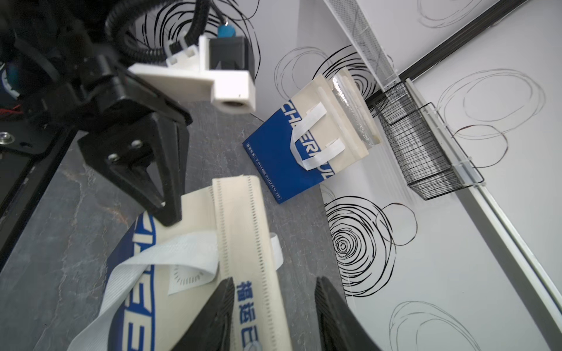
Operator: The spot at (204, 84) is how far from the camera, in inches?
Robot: Roughly 5.9in.
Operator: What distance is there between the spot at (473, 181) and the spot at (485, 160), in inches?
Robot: I'd say 3.3in.
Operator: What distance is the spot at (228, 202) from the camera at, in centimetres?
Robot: It's roughly 14.4cm from the lens.
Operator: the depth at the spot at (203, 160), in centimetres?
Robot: Close to 45.2cm.
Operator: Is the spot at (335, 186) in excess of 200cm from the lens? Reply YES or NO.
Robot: NO
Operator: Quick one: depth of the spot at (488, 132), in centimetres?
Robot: About 51.9cm from the camera.
